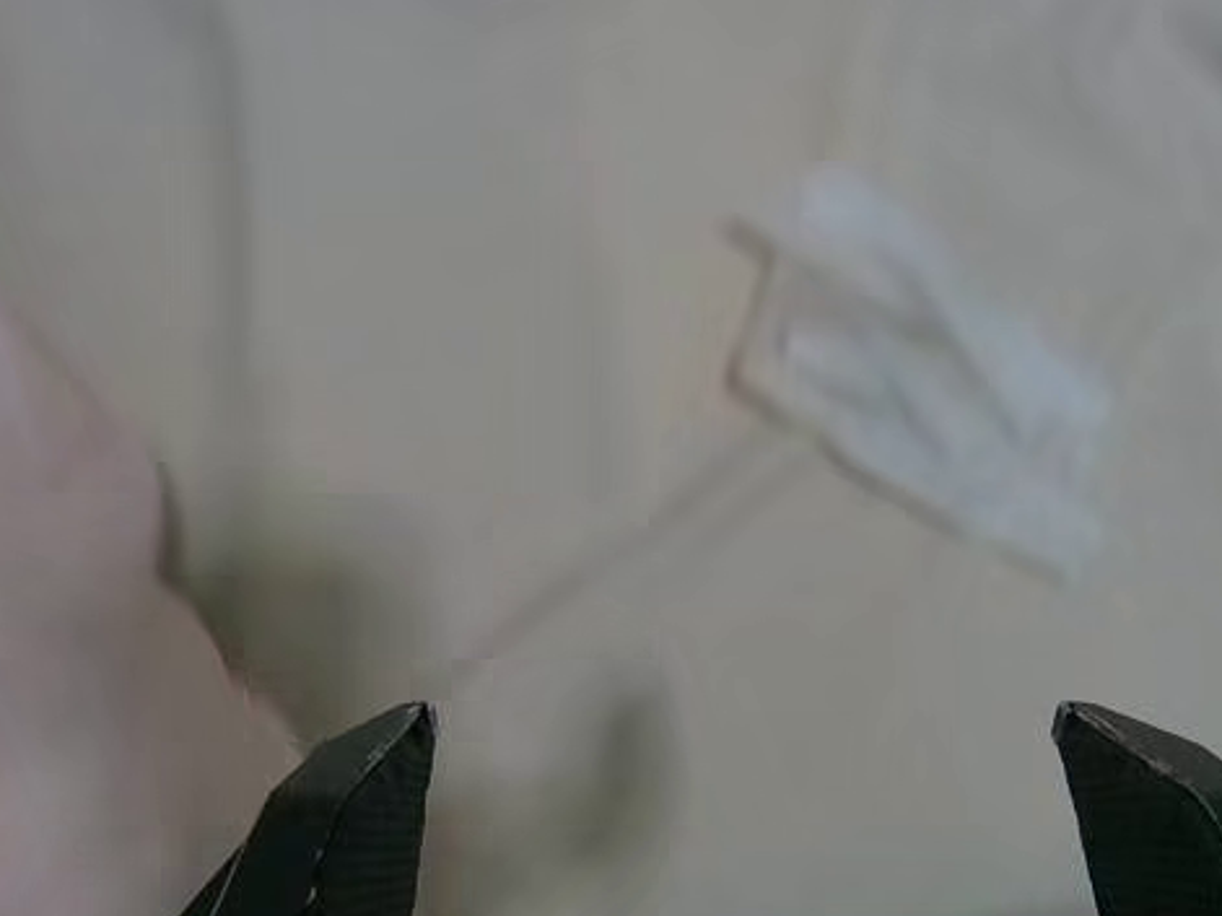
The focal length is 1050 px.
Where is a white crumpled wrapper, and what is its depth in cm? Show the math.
Position in the image: (932, 411)
Edge pixels: (735, 233), (1101, 526)
Apparent span = √((1101 − 735)² + (526 − 233)²) = 469 px
Actual span ≈ 12.7 cm
Distance from the camera = focal length × actual span ÷ apparent span = 1050 × 12.7 ÷ 469 = 28.4 cm
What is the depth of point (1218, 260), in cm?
29.8
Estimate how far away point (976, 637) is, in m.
0.274
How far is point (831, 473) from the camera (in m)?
0.279
